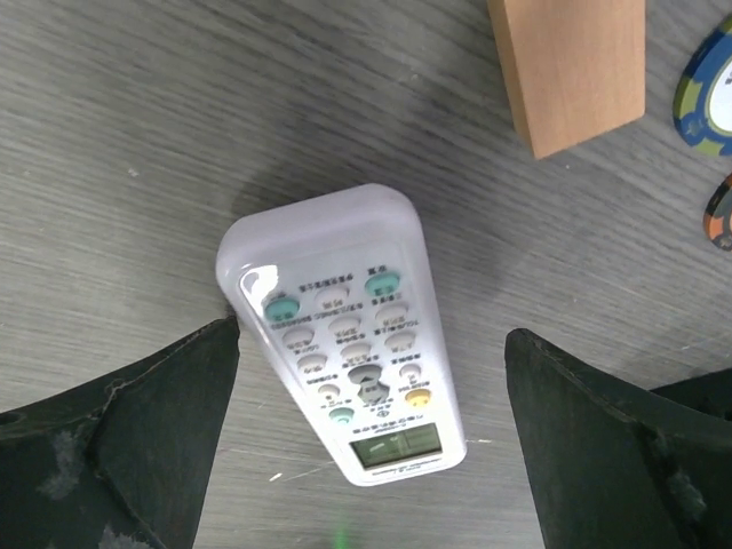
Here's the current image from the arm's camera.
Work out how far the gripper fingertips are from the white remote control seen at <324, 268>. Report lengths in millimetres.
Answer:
39
